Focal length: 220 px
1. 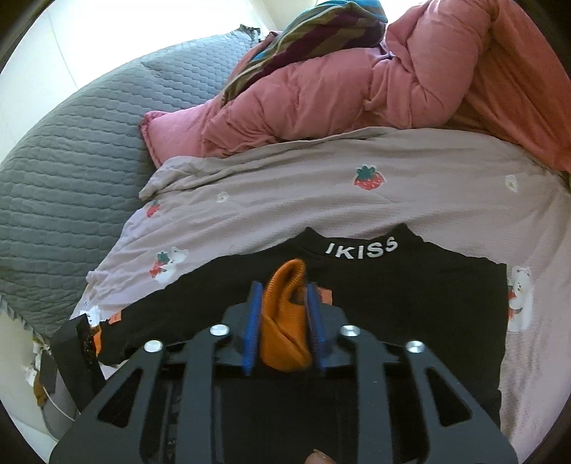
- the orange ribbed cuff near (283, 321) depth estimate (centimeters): 9.6
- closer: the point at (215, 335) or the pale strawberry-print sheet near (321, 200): point at (215, 335)
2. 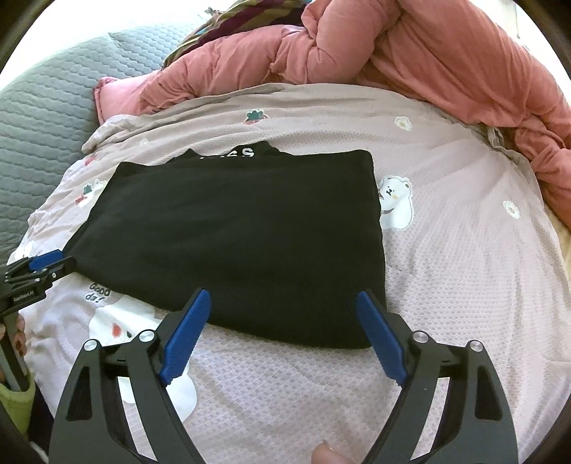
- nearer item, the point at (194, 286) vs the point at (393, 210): point at (194, 286)
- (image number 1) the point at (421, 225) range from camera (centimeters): 25.1
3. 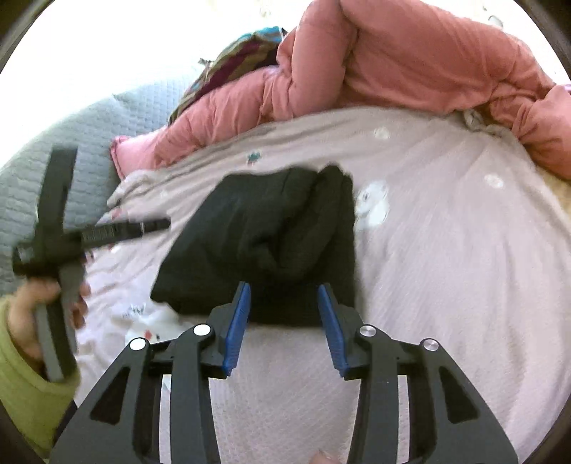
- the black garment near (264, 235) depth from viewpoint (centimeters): 19.0
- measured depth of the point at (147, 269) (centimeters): 32.9
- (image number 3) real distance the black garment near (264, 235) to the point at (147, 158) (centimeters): 81.5
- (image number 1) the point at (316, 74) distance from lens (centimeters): 36.7
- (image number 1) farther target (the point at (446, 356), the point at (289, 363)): point at (446, 356)
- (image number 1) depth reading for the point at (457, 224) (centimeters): 22.9
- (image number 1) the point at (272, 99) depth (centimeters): 41.4
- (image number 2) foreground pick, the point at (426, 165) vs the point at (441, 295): point at (441, 295)
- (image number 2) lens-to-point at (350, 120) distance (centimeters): 33.8
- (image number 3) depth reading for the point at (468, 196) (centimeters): 19.6
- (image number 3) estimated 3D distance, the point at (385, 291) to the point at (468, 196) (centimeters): 17.5
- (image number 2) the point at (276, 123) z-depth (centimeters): 35.3
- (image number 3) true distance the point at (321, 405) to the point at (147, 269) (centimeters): 34.5
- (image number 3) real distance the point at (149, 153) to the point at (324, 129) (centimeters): 70.8
